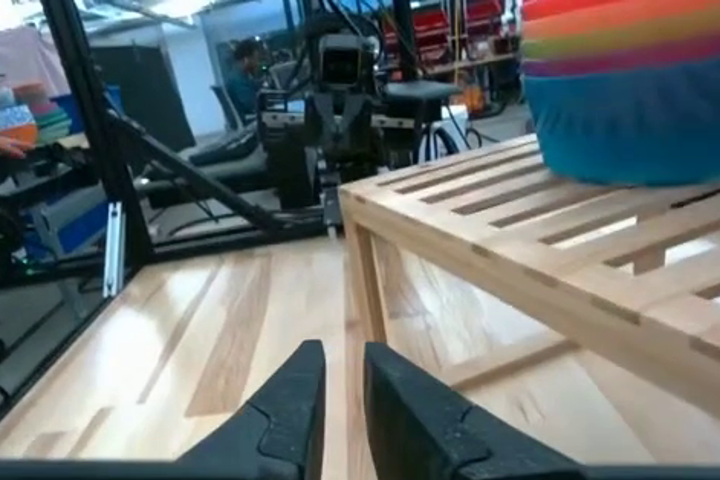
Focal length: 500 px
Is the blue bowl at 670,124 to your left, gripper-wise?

no

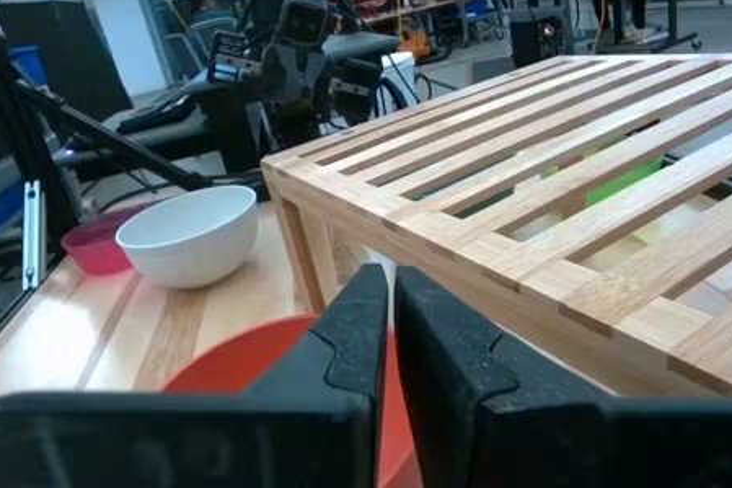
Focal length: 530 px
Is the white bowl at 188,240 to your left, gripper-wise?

yes

